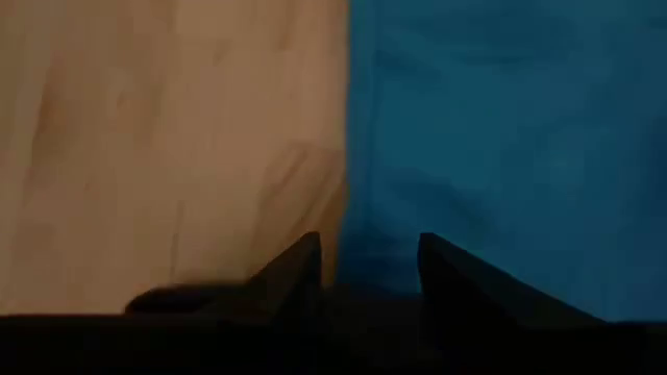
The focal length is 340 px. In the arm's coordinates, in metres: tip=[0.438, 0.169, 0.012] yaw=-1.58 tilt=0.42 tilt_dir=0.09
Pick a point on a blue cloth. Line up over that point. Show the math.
Blue cloth: at (508, 105)
Spot straight below the gripper: (365, 243)
Gap right in the picture ~ 0.052 m
Gap up in the picture ~ 0.048 m
Picture right, in the arm's axes = (cos(yaw), sin(yaw)) = (cos(-1.58), sin(-1.58)) = (-0.009, -1.000)
Picture up, in the arm's axes = (-sin(yaw), cos(yaw)) = (1.000, -0.009)
Move = gap right * picture right + gap up * picture up = 0.052 * (-0.009, -1.000) + 0.048 * (1.000, -0.009) = (0.048, -0.052) m
Goal = tip + move = (0.438, 0.169) + (0.048, -0.052) = (0.486, 0.117) m
Length of the move = sqrt(0.048**2 + (-0.052)**2) = 0.071 m
Lined up before moving (within 0.02 m)? 0.071 >= 0.02, so no
